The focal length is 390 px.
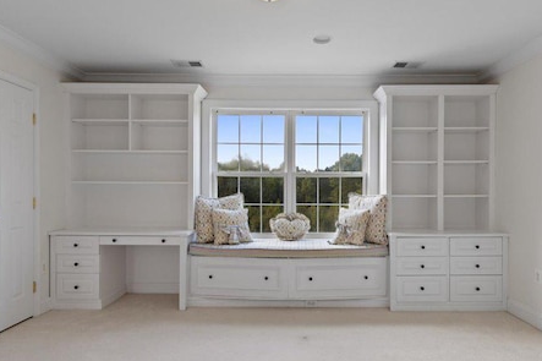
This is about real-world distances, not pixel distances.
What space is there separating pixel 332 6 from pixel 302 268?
228cm

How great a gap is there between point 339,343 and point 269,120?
8.34 ft

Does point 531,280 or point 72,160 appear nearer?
point 531,280

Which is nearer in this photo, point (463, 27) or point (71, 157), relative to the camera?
point (463, 27)

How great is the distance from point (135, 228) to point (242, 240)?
123cm

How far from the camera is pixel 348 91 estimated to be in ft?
14.2

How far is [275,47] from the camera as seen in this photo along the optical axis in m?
3.43

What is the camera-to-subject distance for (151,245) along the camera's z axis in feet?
13.1

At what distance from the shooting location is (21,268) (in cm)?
346

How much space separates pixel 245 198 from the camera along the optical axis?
4454 millimetres

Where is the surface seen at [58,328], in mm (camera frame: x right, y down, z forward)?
(-1749, 1223, 3262)

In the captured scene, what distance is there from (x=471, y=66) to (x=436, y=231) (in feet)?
5.66

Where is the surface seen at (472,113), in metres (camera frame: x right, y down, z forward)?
(2.24, -0.74, 4.26)

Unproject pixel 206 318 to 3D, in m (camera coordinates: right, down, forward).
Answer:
(-0.57, 1.23, 3.47)

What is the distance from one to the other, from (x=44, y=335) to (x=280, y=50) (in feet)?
9.98

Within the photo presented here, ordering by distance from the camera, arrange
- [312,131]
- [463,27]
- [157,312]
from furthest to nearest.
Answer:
[312,131] → [157,312] → [463,27]

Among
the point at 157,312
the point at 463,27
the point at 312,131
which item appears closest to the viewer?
the point at 463,27

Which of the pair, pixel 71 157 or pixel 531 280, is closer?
pixel 531 280

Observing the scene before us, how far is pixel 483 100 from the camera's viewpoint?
410cm

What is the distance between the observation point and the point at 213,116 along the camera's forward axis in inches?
177

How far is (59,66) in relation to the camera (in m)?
3.97

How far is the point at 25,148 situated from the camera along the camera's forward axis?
353 centimetres

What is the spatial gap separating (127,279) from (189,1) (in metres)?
3.07
